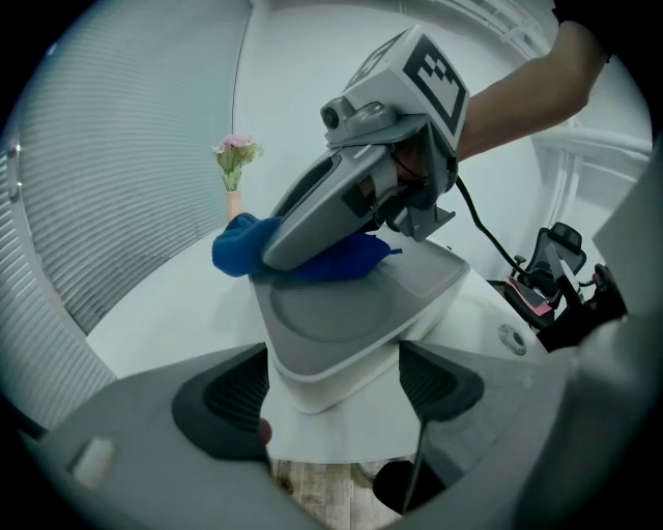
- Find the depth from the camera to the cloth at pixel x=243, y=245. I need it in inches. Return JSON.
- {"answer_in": 4.3}
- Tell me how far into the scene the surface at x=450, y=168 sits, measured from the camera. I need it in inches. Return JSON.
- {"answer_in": 3.9}
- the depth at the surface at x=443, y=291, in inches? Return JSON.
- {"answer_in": 4.6}
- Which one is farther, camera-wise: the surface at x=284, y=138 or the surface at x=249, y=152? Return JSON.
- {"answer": "surface at x=284, y=138"}
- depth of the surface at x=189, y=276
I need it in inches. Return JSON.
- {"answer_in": 9.5}
